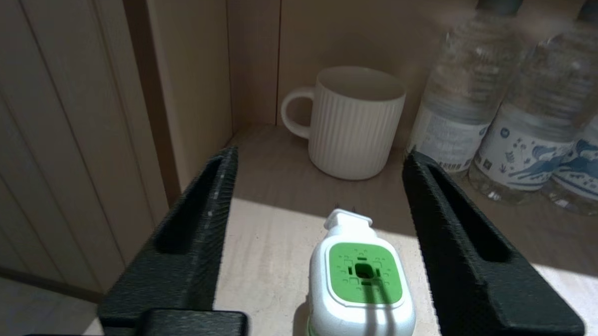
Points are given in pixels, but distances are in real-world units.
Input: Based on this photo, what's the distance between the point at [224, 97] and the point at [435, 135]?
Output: About 22.3 centimeters.
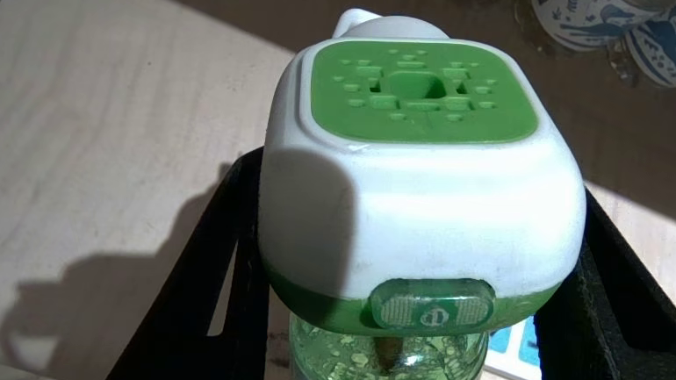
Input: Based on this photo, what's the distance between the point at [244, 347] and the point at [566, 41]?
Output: About 33.9 centimeters.
